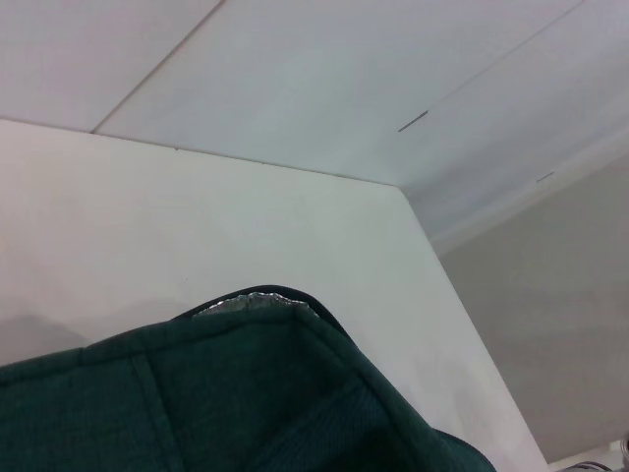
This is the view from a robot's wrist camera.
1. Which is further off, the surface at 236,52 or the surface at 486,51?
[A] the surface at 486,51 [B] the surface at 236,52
A
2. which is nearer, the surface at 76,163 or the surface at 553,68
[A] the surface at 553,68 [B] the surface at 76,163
B
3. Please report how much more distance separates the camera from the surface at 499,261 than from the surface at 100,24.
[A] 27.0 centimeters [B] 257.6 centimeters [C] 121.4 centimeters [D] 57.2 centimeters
C
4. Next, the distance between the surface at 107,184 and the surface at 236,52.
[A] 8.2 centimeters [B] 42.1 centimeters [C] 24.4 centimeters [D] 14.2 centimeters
D
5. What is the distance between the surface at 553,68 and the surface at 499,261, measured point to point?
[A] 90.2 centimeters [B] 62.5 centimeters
A
